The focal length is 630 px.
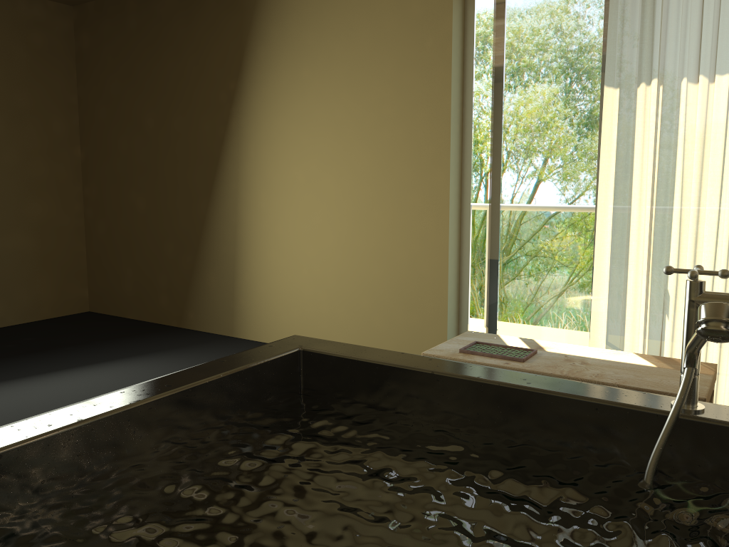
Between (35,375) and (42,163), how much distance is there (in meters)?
2.23

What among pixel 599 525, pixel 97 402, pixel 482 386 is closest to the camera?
pixel 599 525

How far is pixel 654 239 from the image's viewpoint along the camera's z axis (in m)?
3.08

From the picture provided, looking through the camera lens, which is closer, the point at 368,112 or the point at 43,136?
the point at 368,112

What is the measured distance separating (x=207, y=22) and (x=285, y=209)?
1.51 meters

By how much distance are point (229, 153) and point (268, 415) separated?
349cm

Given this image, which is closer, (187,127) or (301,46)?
(301,46)

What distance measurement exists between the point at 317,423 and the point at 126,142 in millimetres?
4505

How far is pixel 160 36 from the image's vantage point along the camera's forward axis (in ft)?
15.9

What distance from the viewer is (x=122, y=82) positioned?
5.16 meters

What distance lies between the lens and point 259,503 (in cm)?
100

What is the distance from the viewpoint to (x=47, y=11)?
5.23m

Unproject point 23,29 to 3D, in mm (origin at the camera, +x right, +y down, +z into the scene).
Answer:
(-2745, -1883, 5076)

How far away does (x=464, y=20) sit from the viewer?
3.69 meters

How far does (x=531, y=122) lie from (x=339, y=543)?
3068 mm

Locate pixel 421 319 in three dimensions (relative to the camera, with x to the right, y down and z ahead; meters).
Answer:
(0.35, 0.34, 3.87)

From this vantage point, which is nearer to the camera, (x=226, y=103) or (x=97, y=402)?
(x=97, y=402)

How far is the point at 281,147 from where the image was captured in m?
4.32

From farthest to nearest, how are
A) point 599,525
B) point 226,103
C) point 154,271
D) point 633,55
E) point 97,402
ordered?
point 154,271
point 226,103
point 633,55
point 97,402
point 599,525

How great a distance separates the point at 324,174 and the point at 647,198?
198 cm

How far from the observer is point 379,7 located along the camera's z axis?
3803 mm

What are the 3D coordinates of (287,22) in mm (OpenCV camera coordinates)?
(-513, -1602, 4191)

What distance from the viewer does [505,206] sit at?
3.68 meters
